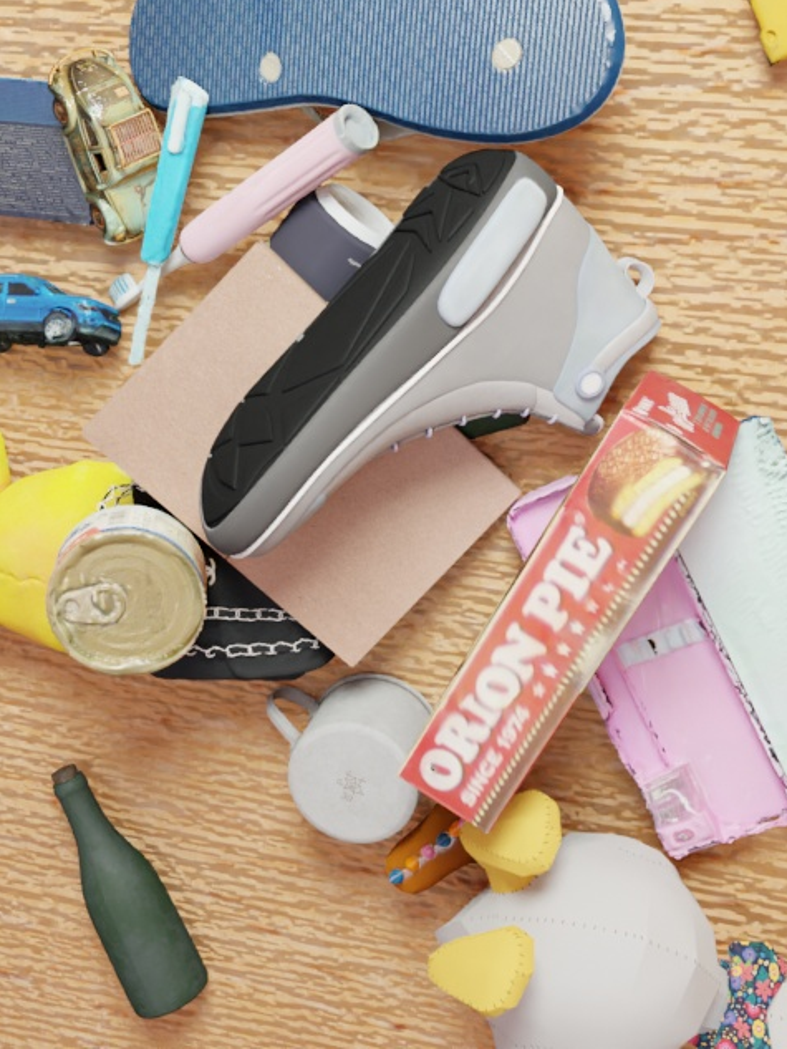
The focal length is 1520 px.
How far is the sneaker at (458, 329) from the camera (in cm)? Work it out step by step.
Edges: (551, 178), (224, 555)
Physical size parallel to the image plane ≈ 26.4 cm
Size in the image = sqrt((551 - 224)^2 + (555 - 178)^2) = 499 px
Distance from the camera = focal length * physical size / size in the image = 1520 * 26.4 / 499 = 80.4 cm
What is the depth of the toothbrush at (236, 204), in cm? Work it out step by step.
Edges: (114, 304), (372, 116)
Physical size parallel to the image plane ≈ 17.8 cm
Size in the image = sqrt((372 - 114)^2 + (304 - 116)^2) = 319 px
Distance from the camera = focal length * physical size / size in the image = 1520 * 17.8 / 319 = 84.8 cm
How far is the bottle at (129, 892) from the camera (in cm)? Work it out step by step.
Edges: (59, 768), (179, 1009)
Physical size parallel to the image plane ≈ 17.9 cm
Size in the image = sqrt((179 - 59)^2 + (1009 - 768)^2) = 269 px
Distance from the camera = focal length * physical size / size in the image = 1520 * 17.9 / 269 = 101.1 cm
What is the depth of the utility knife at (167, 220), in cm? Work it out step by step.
Edges: (193, 81), (135, 366)
Physical size parallel to the image plane ≈ 16.5 cm
Size in the image = sqrt((193 - 135)^2 + (366 - 81)^2) = 291 px
Distance from the camera = focal length * physical size / size in the image = 1520 * 16.5 / 291 = 86.2 cm
